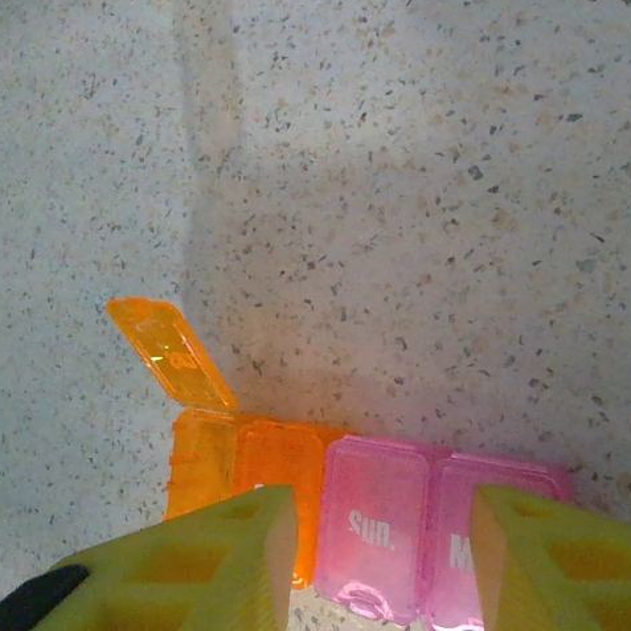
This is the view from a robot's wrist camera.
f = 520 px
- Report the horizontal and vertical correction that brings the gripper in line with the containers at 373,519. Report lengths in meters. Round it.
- Left 0.00 meters, then down 0.02 meters
